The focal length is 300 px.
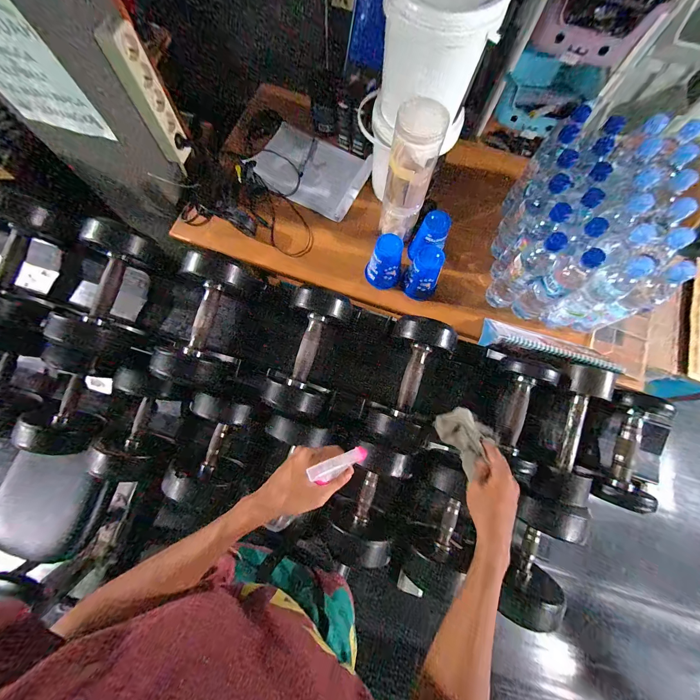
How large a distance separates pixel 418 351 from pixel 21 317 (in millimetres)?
883

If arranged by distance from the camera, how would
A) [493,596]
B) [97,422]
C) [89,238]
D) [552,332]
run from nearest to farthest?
[493,596] < [89,238] < [552,332] < [97,422]

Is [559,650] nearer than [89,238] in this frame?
No

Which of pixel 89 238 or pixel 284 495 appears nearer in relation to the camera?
pixel 284 495

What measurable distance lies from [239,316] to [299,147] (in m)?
0.574

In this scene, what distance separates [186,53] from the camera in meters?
0.728

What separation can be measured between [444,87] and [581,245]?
1.261 feet

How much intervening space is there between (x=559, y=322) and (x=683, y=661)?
169.4 centimetres

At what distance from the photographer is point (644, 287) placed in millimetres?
543

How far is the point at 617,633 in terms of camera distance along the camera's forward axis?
4.441 feet

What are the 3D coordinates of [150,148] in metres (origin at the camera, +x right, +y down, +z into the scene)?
(-0.449, -0.456, 0.685)

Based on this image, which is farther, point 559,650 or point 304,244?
point 559,650

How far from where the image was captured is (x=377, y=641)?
25.00 inches

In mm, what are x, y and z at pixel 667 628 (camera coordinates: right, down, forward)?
(1339, 1174, 1284)

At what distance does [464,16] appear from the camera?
0.460 meters

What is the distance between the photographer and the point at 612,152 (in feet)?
2.088

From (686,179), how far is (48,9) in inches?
43.28

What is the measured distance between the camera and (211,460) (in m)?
0.776

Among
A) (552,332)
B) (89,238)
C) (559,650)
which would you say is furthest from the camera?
(559,650)

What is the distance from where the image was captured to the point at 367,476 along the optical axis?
2.526 ft

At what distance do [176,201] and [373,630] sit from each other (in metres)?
1.079

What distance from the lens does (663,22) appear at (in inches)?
37.08

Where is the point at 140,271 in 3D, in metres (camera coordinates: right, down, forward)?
(-0.440, -0.165, 0.638)
